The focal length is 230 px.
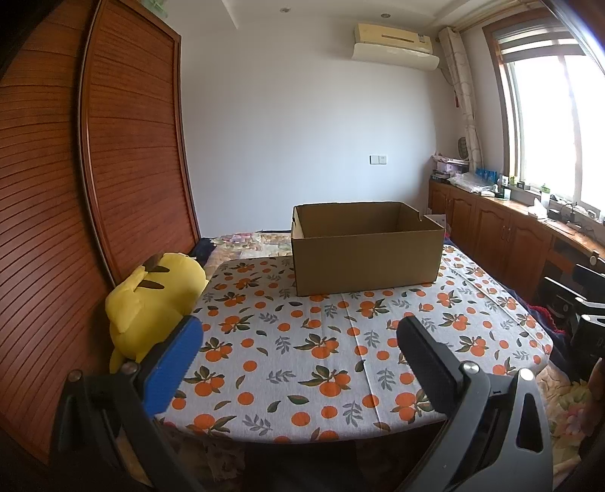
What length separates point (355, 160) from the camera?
6.676 feet

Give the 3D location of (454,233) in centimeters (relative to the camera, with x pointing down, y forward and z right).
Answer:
(-16.5, 177.1, 139.5)

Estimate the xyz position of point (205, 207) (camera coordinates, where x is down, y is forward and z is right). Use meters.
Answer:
(-0.445, 2.191, -0.957)

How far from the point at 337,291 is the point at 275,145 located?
6.151 feet

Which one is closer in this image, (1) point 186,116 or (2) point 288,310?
(2) point 288,310

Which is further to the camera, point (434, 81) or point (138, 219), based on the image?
point (434, 81)

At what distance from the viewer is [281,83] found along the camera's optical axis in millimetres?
1711

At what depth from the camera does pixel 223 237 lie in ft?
4.630

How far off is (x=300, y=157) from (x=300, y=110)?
1.487 feet

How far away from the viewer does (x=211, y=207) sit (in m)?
2.197

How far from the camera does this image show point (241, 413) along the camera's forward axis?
225 mm

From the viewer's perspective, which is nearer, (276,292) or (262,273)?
(276,292)

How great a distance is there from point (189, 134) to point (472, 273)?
7.823 ft

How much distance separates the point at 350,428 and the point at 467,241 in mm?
1953

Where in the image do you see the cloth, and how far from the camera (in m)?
[303, 360], 0.305 m

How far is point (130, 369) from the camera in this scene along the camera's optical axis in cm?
6.2

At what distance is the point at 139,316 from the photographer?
479 millimetres

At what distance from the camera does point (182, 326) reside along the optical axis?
0.094m
